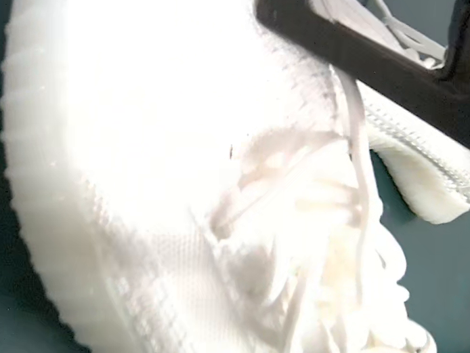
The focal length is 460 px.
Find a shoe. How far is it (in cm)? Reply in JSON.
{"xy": [216, 255], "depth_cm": 12.5}
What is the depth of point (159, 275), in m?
0.115
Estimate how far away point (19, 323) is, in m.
0.138
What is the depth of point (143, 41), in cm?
11.9
